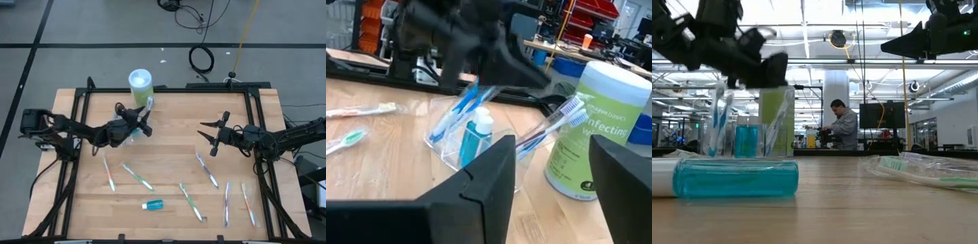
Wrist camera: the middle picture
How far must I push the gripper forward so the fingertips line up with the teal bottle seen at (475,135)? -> around 10.2 in
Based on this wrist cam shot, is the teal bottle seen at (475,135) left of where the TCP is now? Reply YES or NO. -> YES
